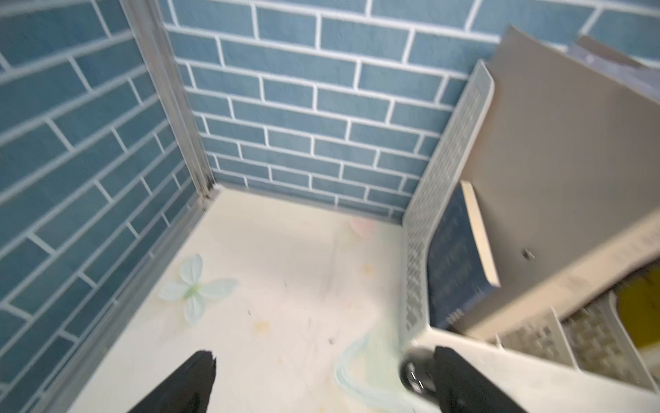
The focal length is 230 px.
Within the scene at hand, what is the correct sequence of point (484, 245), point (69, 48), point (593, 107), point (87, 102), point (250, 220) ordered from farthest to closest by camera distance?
point (250, 220), point (87, 102), point (69, 48), point (484, 245), point (593, 107)

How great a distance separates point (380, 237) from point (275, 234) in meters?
0.212

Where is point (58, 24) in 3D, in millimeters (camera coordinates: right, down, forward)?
(-291, -204, 257)

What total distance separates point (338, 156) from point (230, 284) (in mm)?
288

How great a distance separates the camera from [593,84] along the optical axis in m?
0.163

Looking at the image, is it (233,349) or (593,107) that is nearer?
(593,107)

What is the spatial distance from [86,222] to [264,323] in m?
0.279

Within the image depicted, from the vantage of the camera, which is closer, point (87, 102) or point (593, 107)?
point (593, 107)

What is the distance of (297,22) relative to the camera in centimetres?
32.3

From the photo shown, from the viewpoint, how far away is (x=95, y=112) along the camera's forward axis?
0.304 meters

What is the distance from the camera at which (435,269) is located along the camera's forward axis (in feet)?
0.997

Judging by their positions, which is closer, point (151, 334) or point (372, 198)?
point (151, 334)

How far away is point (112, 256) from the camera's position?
362 millimetres

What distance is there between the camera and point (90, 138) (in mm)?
303

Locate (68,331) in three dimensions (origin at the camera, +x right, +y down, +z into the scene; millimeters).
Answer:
(-355, 143, 321)

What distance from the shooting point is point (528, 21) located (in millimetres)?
276

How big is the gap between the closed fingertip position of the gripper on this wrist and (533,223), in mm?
207

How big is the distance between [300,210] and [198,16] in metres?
0.338

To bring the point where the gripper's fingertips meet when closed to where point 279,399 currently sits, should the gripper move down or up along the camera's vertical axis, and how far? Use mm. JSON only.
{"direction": "down", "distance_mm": 161}

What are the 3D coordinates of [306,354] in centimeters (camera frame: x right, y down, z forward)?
(-2.3, 17.7, 32.7)

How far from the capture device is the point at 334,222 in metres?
0.488

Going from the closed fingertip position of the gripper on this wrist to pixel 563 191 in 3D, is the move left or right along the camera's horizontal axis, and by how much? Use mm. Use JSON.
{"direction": "right", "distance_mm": 180}

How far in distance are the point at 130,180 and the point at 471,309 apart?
1.672ft

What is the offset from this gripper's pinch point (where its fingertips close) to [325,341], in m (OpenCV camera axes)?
(0.003, 0.115, 0.244)

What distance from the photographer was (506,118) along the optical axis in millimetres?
242

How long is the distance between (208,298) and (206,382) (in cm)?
32.4

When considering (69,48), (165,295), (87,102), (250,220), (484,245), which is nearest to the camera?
(484,245)
